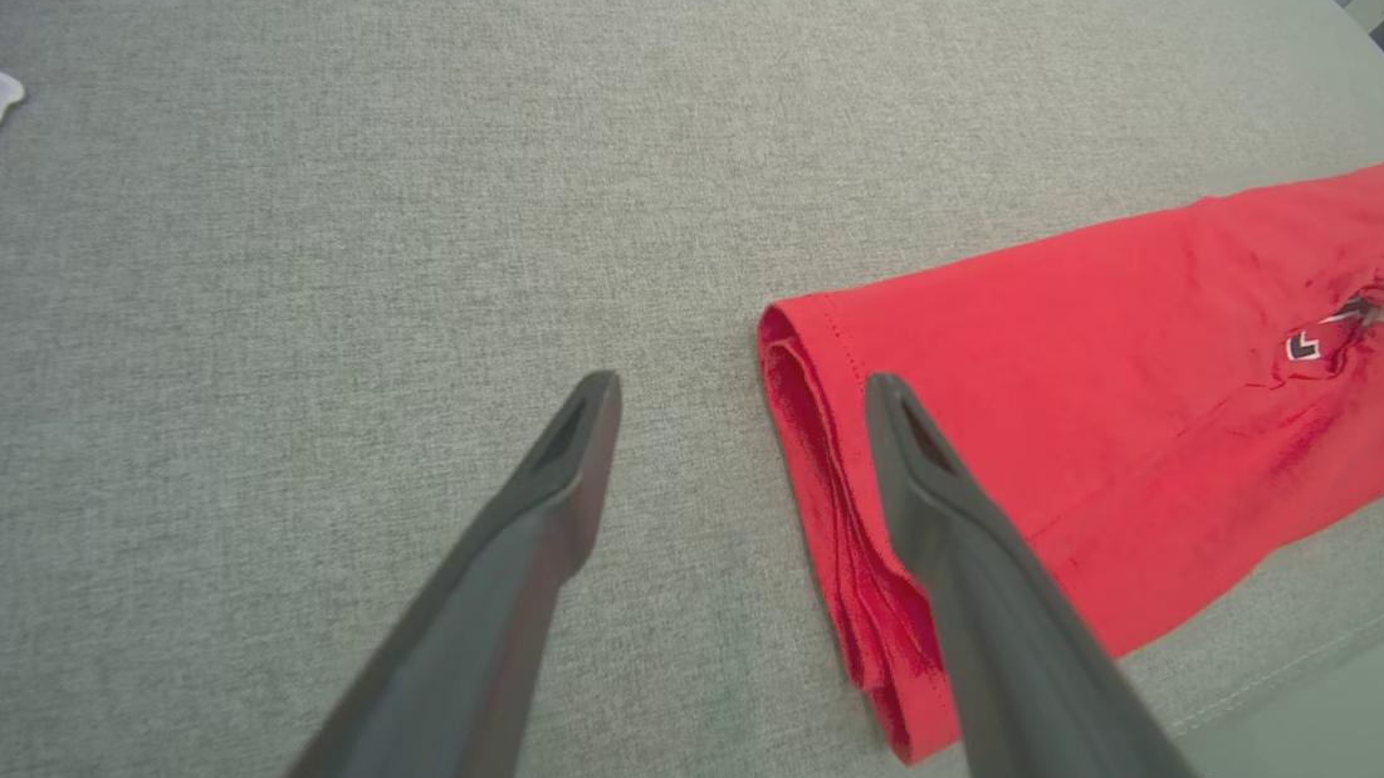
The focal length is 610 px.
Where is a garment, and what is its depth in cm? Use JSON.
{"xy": [1184, 382], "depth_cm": 23.5}
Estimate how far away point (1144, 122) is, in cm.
29.9
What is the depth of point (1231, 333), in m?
0.246
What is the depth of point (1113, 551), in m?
0.206
